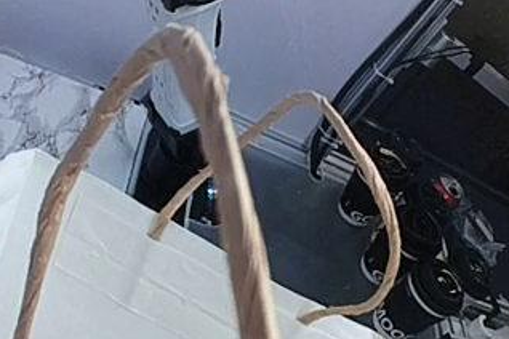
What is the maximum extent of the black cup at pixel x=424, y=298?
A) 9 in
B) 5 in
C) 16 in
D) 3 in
B
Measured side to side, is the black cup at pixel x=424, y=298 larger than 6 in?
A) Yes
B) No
B
